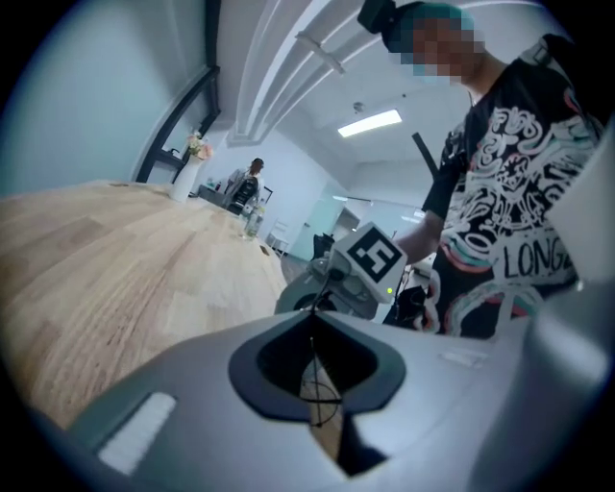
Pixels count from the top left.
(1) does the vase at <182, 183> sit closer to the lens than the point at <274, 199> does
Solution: yes
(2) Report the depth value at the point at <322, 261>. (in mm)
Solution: about 169 millimeters
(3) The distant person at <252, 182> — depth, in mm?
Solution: about 1961 millimeters
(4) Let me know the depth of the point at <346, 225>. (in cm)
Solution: about 439.4 centimeters
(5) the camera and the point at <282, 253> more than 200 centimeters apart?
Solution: yes
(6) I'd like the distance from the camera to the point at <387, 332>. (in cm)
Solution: about 6.5 centimeters
